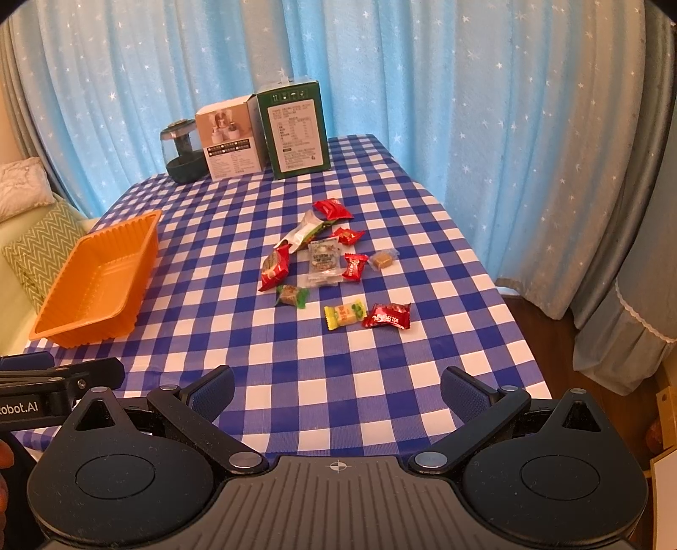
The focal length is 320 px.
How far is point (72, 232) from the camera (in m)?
1.051
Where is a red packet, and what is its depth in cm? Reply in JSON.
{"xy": [276, 266], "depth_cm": 40.1}
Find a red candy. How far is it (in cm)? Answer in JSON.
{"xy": [384, 314], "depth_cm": 34.7}
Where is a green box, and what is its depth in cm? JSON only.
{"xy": [290, 108], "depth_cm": 55.8}
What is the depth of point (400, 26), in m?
0.653
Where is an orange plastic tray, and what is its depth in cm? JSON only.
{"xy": [92, 302], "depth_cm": 44.3}
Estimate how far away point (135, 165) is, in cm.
104.5
